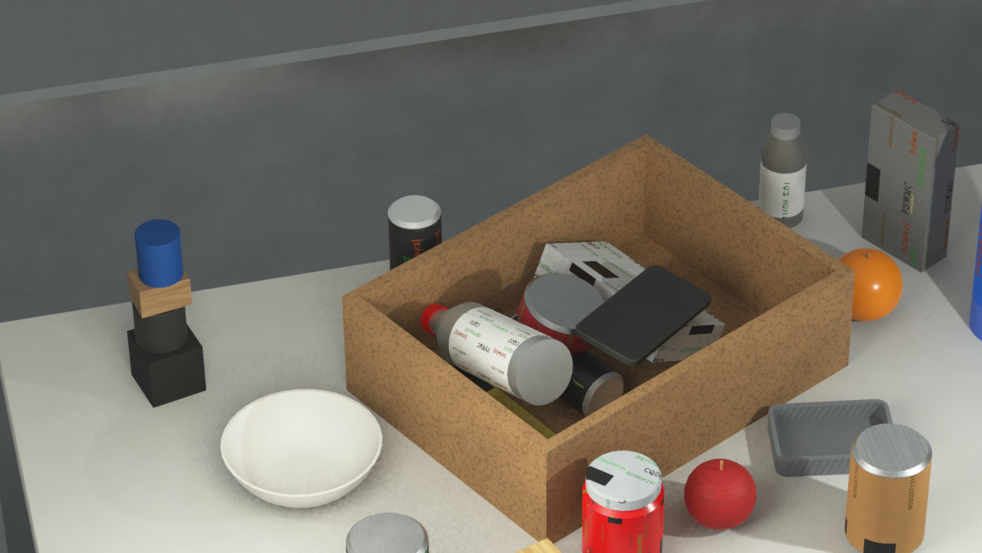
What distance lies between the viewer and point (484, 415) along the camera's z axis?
3.014 metres

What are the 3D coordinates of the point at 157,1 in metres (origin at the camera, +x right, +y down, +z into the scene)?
(-0.531, -0.438, 5.162)

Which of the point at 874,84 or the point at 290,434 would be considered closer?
the point at 290,434

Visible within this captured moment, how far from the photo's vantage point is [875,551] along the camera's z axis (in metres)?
3.005

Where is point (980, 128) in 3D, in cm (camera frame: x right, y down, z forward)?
(55.7, -16.9, 368.5)

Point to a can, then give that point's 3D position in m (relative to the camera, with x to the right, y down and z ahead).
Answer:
(559, 307), at (0.067, 0.030, 3.150)

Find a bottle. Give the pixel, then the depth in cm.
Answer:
(783, 171), 335.5 cm

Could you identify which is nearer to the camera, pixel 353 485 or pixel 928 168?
pixel 353 485

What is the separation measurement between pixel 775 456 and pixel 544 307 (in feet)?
0.871

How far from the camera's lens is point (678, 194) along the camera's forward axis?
3311mm

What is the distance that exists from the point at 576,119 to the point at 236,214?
385mm

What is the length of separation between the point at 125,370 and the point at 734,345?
2.024ft

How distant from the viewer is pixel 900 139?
10.737ft

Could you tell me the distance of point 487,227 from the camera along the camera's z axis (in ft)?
10.545

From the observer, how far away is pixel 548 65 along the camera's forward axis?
3481 mm

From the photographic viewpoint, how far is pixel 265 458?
312.0 cm

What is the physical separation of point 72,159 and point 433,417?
1.829ft

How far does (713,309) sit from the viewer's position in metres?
3.295

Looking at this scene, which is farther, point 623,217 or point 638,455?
point 623,217
